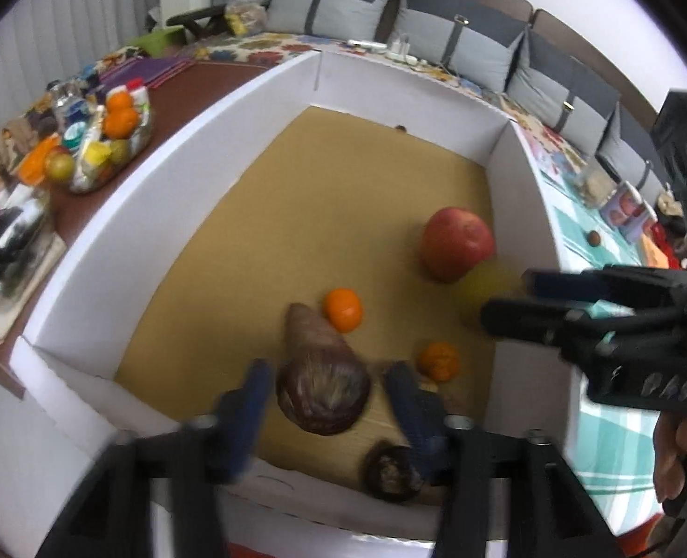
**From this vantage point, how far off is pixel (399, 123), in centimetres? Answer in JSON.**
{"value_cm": 38.9}

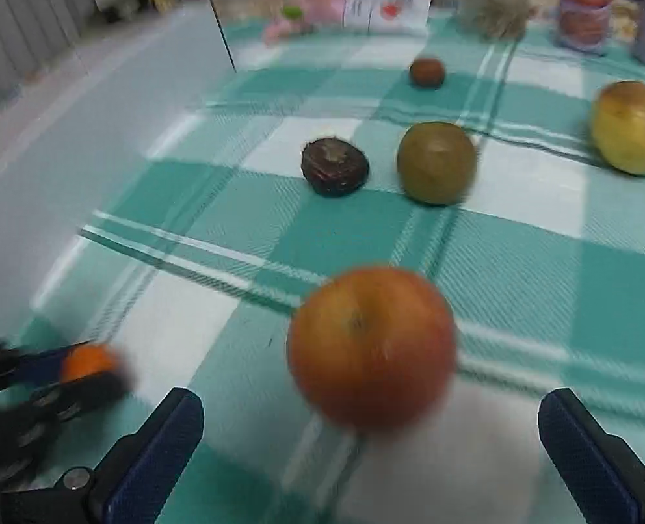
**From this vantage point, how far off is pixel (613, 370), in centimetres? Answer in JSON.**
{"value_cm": 14.5}

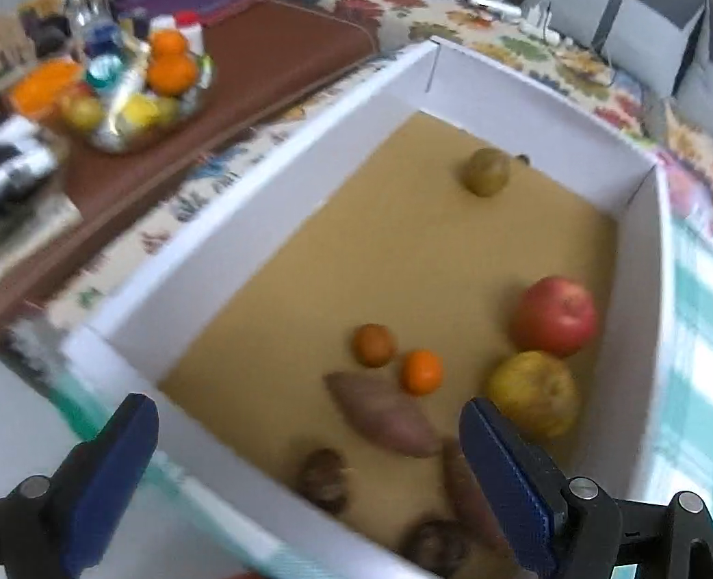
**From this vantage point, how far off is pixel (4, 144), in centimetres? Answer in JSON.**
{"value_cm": 39.8}

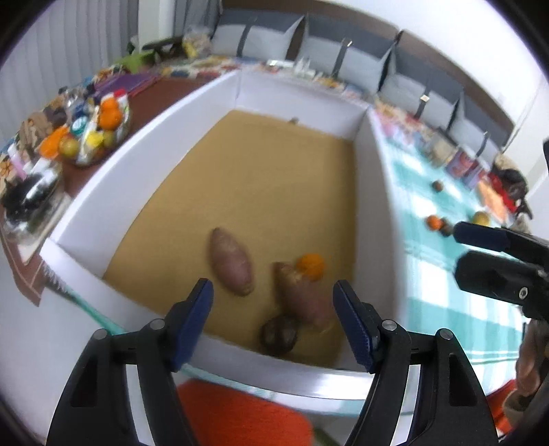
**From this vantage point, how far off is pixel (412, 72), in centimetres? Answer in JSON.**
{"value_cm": 82.5}

